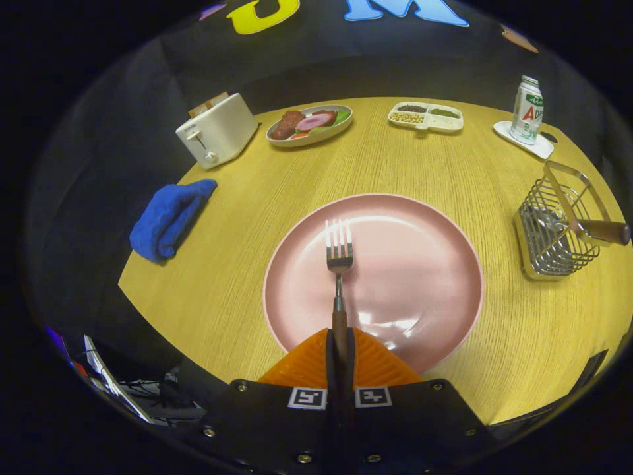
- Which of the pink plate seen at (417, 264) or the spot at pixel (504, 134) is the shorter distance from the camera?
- The pink plate seen at (417, 264)
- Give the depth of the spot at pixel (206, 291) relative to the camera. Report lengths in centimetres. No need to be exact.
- 27 cm
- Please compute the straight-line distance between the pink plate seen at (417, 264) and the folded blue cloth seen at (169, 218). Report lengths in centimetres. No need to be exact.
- 39 cm
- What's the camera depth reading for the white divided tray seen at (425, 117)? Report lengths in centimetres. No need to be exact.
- 35 cm
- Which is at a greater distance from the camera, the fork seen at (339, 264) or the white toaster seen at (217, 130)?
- The white toaster
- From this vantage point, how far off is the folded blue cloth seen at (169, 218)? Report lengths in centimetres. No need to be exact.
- 32 cm
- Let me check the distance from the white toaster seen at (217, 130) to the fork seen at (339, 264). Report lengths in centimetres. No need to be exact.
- 43 cm
